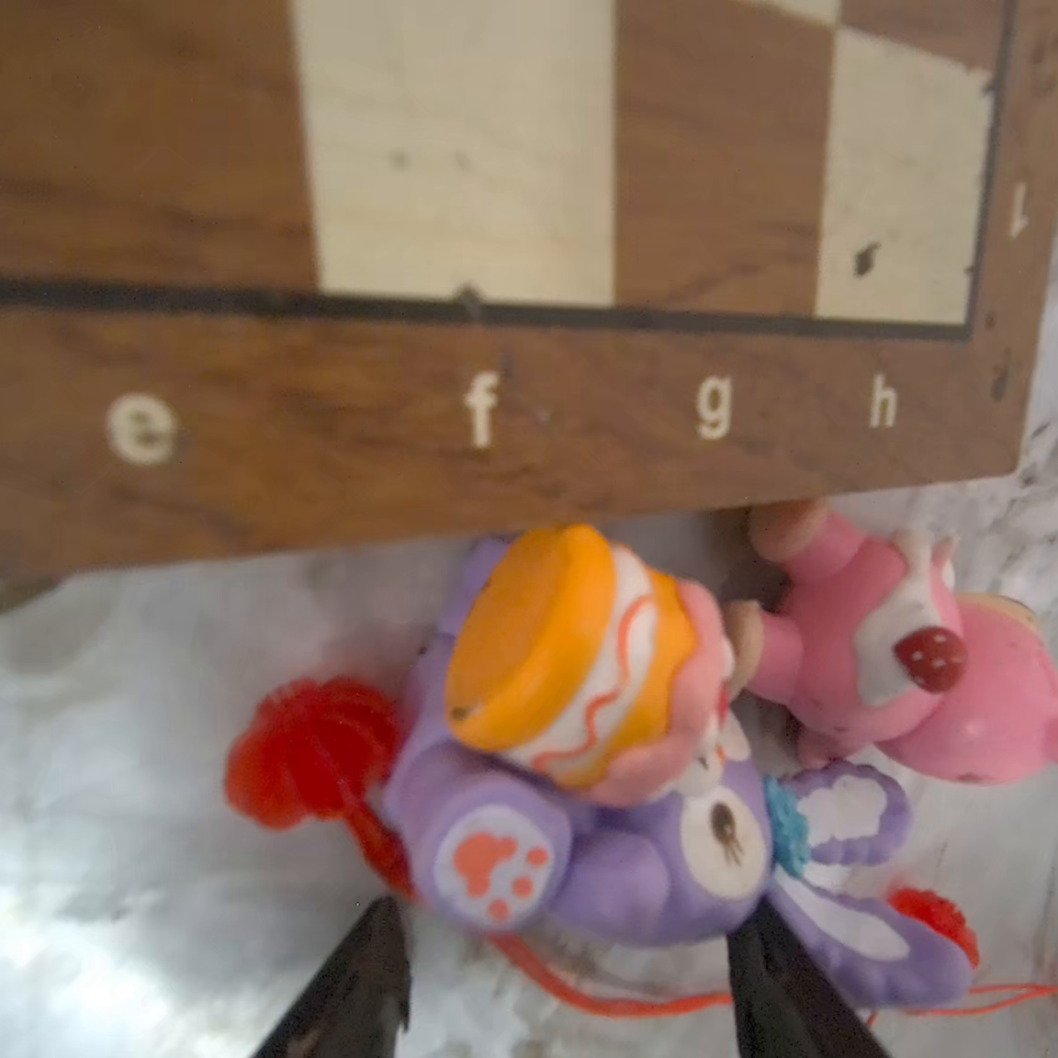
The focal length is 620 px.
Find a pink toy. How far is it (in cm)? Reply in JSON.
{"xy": [895, 663], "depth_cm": 8.9}
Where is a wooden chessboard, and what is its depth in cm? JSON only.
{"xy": [148, 281], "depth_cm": 4.7}
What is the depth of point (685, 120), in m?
0.062
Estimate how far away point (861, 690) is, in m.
0.092
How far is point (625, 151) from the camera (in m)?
0.060
